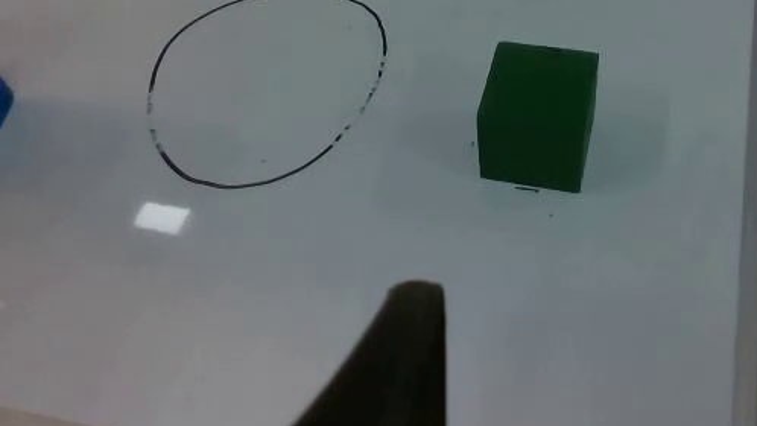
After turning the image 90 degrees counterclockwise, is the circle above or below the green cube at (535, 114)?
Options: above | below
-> below
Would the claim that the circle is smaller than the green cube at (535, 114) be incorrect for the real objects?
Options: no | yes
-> yes
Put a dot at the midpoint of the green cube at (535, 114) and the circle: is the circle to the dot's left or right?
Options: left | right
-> left
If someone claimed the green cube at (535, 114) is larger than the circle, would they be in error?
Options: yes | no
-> yes
